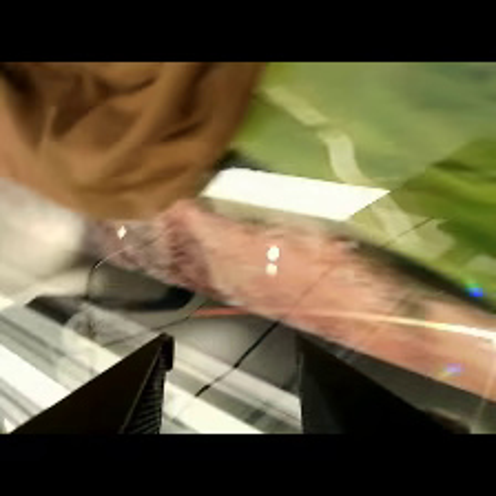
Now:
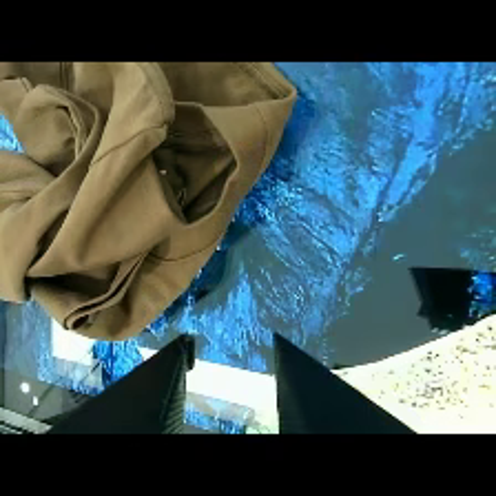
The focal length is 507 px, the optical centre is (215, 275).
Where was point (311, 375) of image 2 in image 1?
on the gripper
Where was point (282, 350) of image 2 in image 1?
on the gripper
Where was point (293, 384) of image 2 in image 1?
on the gripper
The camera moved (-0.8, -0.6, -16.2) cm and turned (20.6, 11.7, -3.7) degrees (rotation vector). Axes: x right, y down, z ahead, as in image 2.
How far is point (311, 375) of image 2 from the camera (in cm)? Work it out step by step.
Match in image 1: it moves with the camera, so can't triangulate
Depth by eye ~ 13.2 cm
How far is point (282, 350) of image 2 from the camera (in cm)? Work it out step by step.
Match in image 1: it moves with the camera, so can't triangulate
Depth by eye ~ 15.1 cm
